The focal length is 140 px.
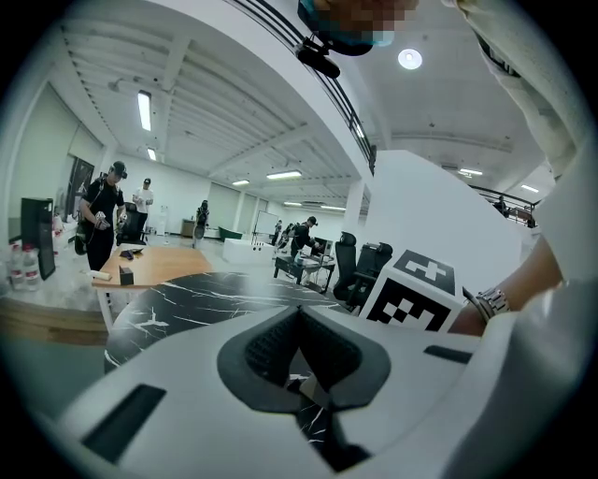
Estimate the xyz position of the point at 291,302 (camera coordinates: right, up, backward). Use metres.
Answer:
(-0.033, -0.307, -0.647)

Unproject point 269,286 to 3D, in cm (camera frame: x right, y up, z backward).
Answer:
(-16.5, -26.9, -76.5)

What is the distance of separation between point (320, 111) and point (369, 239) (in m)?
3.301

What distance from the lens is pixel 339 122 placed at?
1739 mm

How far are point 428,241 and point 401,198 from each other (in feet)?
4.371

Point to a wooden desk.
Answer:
[153, 262]

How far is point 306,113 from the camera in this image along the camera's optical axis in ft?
4.416

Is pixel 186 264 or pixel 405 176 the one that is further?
pixel 405 176

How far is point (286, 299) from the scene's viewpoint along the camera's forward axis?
0.662m

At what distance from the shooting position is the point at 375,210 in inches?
145.31

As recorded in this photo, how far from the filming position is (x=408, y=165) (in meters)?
3.122

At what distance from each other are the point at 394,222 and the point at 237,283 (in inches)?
156.71

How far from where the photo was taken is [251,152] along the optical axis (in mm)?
2770

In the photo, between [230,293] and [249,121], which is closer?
[230,293]

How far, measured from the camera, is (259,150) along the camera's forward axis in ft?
8.604

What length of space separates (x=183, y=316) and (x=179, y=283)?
21.7 cm

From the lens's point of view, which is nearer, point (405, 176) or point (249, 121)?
point (249, 121)

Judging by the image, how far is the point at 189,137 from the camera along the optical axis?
2.303 m
